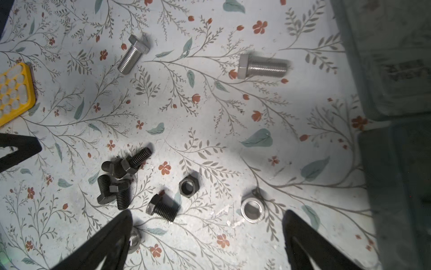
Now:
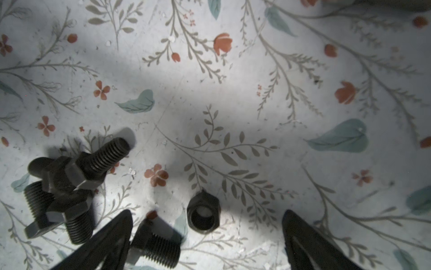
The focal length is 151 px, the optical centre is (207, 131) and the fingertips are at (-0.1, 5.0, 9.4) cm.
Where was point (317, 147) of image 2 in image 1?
[247, 145]
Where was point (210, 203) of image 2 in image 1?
[191, 179]
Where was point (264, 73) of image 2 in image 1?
[216, 110]
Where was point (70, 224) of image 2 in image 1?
[118, 195]
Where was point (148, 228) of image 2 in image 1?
[159, 197]
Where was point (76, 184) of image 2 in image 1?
[125, 169]
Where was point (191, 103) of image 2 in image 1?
[182, 127]
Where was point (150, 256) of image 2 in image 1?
[158, 213]
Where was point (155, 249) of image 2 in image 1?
[161, 209]
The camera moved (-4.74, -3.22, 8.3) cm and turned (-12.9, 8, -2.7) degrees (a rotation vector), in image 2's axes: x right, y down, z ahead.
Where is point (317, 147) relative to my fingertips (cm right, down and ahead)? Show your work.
Same point in image 1: (247, 145)
Lens distortion: small
Without the rotation = (247, 145) rotated by (12.9, -8, 2.7) degrees = (225, 112)
Disparity in x = 225 - 317 = -92 px
Pixels from centre = 225 - 207 = 18 px
Depth = (focal length * move right - pixels from centre * move ahead) / disparity = (151 * (-4.74) - 18 * 8.3) / (-92) = (-715.74 - 149.4) / (-92) = -865.14 / (-92) = 9.4 cm
Right of the camera = (x - centre x) * depth / focal length = (317 - 207) * 9.4 / 151 = 6.8 cm
Down from the camera = (y - centre y) * depth / focal length = (147 - 131) * 9.4 / 151 = 1.0 cm
Offset = (right, down, depth) - fingertips = (6.8, 1.0, 9.4) - (-0.1, 5.0, 9.4) = (6.9, -4.0, 0.0) cm
Between the fingers? no
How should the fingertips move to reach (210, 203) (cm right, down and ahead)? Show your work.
Same point in image 1: (191, 179)
Lens distortion: small
Without the rotation = (191, 179) rotated by (12.9, -8, 2.7) degrees = (169, 143)
Disparity in y = 143 - 203 = -60 px
Pixels from centre = 143 - 131 = 12 px
Depth = (focal length * move down - pixels from centre * move ahead) / disparity = (151 * (-3.22) - 12 * 8.3) / (-60) = (-486.22 - 99.6) / (-60) = -585.82 / (-60) = 9.8 cm
Right of the camera ~ 0.2 cm
Down from the camera ~ 4.4 cm
Offset = (right, down, depth) - fingertips = (0.2, 4.4, 9.8) - (-0.1, 5.0, 9.4) = (0.3, -0.6, 0.4) cm
Between the fingers? maybe
